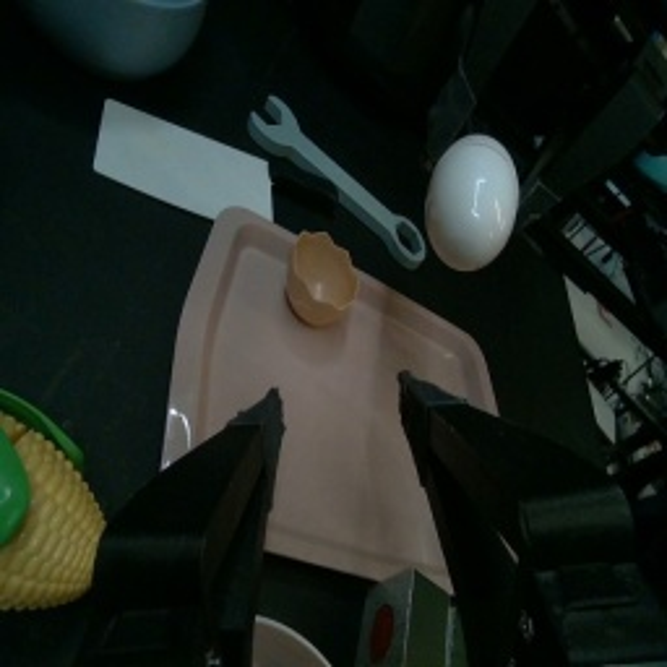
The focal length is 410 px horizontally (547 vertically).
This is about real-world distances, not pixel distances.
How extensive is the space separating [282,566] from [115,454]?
80 mm

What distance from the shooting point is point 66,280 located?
0.186 metres

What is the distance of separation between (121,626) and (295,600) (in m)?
0.125

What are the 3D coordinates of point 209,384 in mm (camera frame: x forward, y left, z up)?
(200, 61, -18)

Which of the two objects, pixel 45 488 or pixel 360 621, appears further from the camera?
pixel 360 621

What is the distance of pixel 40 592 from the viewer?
12.0 centimetres

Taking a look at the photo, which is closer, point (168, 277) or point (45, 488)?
point (45, 488)

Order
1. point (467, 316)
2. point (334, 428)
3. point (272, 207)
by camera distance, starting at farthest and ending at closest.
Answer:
point (467, 316) > point (272, 207) > point (334, 428)

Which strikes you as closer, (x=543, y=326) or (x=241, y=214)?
(x=241, y=214)

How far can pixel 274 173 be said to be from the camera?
0.285 m

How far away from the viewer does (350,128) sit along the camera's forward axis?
0.370 meters

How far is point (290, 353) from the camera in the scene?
0.760 ft

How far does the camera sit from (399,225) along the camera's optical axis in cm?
33.9

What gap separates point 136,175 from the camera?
228 millimetres

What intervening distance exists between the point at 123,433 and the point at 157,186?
4.48 inches

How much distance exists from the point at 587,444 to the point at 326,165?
0.294 metres

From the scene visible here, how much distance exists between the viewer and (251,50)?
341 mm

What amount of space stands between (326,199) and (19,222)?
0.606 ft

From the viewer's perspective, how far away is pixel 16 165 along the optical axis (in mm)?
196

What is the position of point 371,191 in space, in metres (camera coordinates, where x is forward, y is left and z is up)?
(0.347, -0.031, 0.092)

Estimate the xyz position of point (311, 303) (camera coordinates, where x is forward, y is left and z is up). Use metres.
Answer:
(0.229, 0.013, 0.014)

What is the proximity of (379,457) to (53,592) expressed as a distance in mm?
156

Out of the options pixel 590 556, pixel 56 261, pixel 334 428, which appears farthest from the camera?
pixel 334 428
